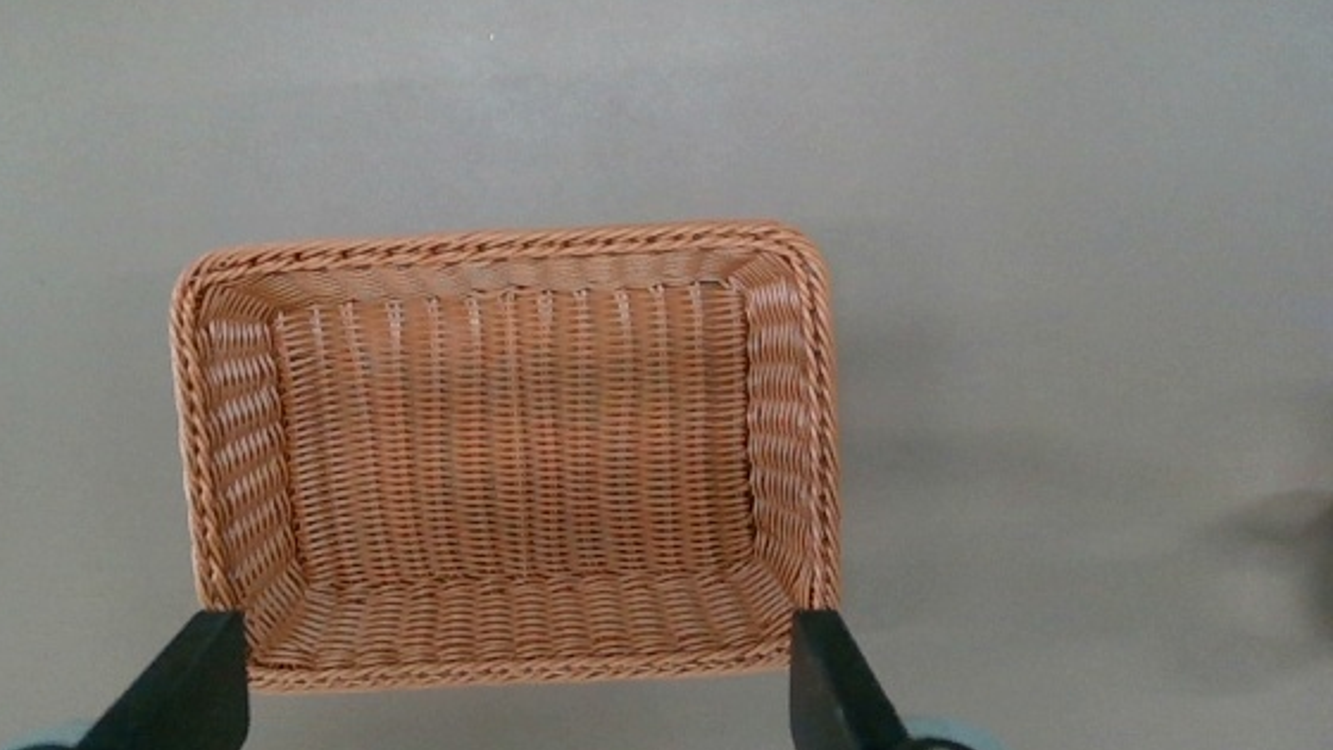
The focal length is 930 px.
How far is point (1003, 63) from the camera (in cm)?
52.9
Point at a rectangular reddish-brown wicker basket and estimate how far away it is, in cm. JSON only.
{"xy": [489, 455], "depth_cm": 54.4}
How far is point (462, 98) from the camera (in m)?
0.531
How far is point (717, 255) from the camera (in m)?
0.500
